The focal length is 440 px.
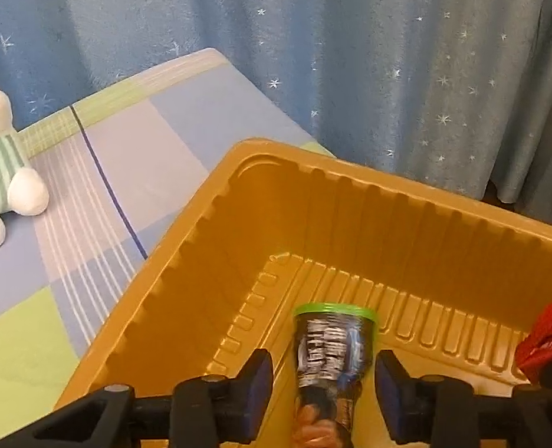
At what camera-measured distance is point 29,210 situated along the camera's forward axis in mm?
318

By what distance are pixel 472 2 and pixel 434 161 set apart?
1.545 ft

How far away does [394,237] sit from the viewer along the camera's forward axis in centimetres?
23.4

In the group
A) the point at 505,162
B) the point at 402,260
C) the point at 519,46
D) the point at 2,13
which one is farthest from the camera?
the point at 505,162

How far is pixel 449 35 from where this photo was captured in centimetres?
87.9

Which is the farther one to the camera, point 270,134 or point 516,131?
point 516,131

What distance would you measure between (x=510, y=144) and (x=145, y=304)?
119.5cm

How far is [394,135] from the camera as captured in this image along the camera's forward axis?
0.79m

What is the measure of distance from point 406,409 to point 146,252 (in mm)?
237

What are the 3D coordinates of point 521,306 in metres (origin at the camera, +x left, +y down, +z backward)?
(-0.137, 0.045, -0.217)

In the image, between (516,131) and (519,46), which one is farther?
(516,131)

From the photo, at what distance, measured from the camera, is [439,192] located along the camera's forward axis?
215 millimetres

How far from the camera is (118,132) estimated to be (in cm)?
39.2

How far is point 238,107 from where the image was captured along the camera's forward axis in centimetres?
39.8

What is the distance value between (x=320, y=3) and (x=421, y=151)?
23.91 inches

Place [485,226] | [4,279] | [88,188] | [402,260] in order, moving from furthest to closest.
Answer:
[88,188]
[4,279]
[402,260]
[485,226]

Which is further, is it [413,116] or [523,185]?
[523,185]

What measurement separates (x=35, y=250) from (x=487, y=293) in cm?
31.8

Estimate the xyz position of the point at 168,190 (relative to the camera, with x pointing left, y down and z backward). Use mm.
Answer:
(83, -27, -334)

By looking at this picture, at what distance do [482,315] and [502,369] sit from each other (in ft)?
0.12

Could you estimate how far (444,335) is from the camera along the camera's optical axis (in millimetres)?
232

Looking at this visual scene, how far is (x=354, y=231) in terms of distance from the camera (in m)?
0.24

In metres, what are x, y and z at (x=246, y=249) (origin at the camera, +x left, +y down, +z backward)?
(0.017, 0.015, -0.255)
